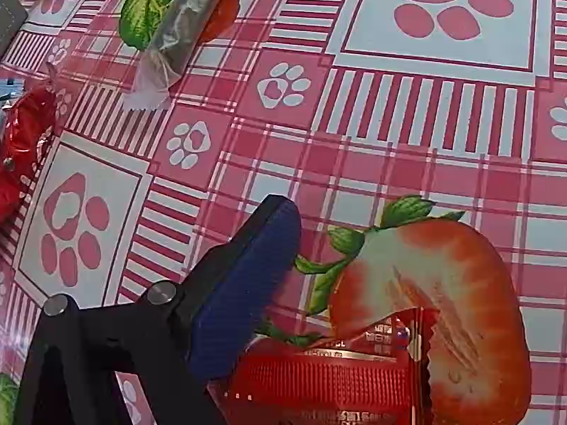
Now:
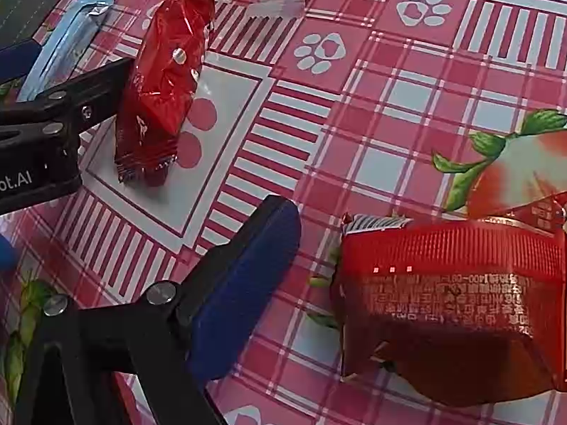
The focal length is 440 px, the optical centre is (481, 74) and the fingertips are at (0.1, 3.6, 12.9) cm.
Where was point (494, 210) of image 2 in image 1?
[353, 318]
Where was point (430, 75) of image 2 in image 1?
[289, 165]
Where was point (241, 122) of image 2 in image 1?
[128, 223]
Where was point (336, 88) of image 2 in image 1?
[202, 184]
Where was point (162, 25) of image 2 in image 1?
[59, 119]
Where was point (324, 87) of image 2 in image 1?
[193, 183]
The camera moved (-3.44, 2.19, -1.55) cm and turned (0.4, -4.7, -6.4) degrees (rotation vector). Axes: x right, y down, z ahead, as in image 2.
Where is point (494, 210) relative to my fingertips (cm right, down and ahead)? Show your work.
Match in image 1: (353, 318)
Lens distortion: too large to triangulate
Depth by eye ~ 11.6 cm
Right of the camera = (x - centre x) * depth / focal length = (494 - 481) * 11.6 / 440 = 0.3 cm
Down from the camera = (y - centre y) * depth / focal length = (210 - 74) * 11.6 / 440 = 3.6 cm
From the fingertips = (right, down, depth) - fingertips = (0.3, 3.6, 11.6) - (0.1, 3.6, 12.9) = (0.2, 0.0, -1.3) cm
Between the fingers? yes
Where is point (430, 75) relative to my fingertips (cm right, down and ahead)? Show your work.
Match in image 1: (289, 165)
Lens distortion: too large to triangulate
Depth by eye ~ 14.2 cm
Right of the camera = (x - centre x) * depth / focal length = (430 - 481) * 14.2 / 440 = -1.6 cm
Down from the camera = (y - centre y) * depth / focal length = (75 - 74) * 14.2 / 440 = 0.0 cm
From the fingertips = (right, down, depth) - fingertips = (-1.6, 0.0, 14.2) - (0.1, 3.6, 12.9) = (-1.7, -3.6, 1.3) cm
Between the fingers? no
